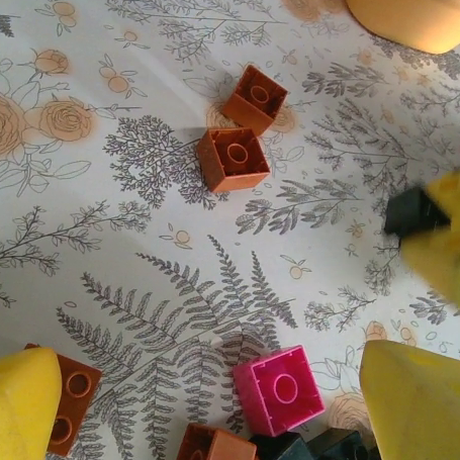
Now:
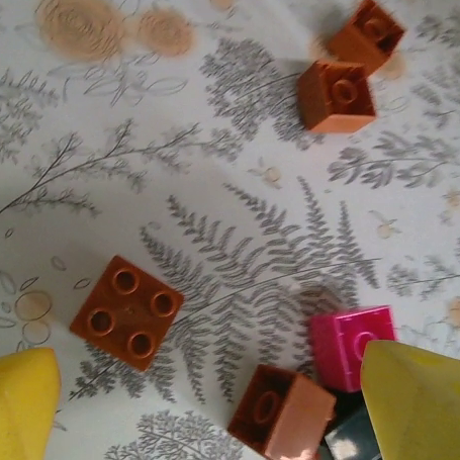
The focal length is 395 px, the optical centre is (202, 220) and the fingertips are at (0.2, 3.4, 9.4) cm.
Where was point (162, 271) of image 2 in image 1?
[82, 348]
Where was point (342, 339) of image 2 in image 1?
[259, 386]
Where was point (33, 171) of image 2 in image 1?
out of view
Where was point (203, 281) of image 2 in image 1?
[124, 351]
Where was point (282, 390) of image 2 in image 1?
[206, 448]
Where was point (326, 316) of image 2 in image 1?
[246, 365]
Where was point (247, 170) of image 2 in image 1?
[158, 236]
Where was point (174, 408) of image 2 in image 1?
out of view
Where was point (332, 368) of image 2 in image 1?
[257, 415]
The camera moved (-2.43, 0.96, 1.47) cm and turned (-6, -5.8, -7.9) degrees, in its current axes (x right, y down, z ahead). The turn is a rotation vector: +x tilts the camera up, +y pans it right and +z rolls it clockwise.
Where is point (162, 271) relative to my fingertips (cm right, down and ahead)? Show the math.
Match in image 1: (82, 348)
Lens distortion: small
Corrected for the turn = (82, 348) rotated by (6, 5.8, 7.9) degrees = (114, 287)
Shift in x = 114 - 162 = -48 px
Pixels from centre = 114 - 202 = -88 px
Depth = (focal length * move right - pixels from centre * move ahead) / shift = (395 * (-2.43) - (-88) * 1.47) / (-48) = (-959.85 - (-129.36)) / (-48) = -830.49 / (-48) = 17.3 cm
Right of the camera = (x - centre x) * depth / focal length = (162 - 202) * 17.3 / 395 = -1.8 cm
Down from the camera = (y - centre y) * depth / focal length = (271 - 220) * 17.3 / 395 = 2.2 cm
From the fingertips = (right, down, depth) - fingertips = (-1.8, 2.2, 17.3) - (0.2, 3.4, 9.4) = (-2.0, -1.2, 7.9) cm
Between the fingers? no
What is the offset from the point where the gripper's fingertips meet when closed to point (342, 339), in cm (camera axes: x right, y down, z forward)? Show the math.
Match in image 1: (259, 386)
Lens distortion: small
Corrected for the turn = (259, 386) rotated by (6, 5.8, 7.9) degrees = (277, 350)
Shift in x = 277 - 342 = -65 px
Pixels from centre = 277 - 202 = 75 px
Depth = (focal length * move right - pixels from centre * move ahead) / shift = (395 * (-2.43) - 75 * 1.47) / (-65) = (-959.85 - 110.25) / (-65) = -1070.1 / (-65) = 16.5 cm
Right of the camera = (x - centre x) * depth / focal length = (342 - 202) * 16.5 / 395 = 5.8 cm
Down from the camera = (y - centre y) * depth / focal length = (339 - 220) * 16.5 / 395 = 5.0 cm
From the fingertips = (right, down, depth) - fingertips = (5.8, 5.0, 16.5) - (0.2, 3.4, 9.4) = (5.6, 1.6, 7.1) cm
Between the fingers? no
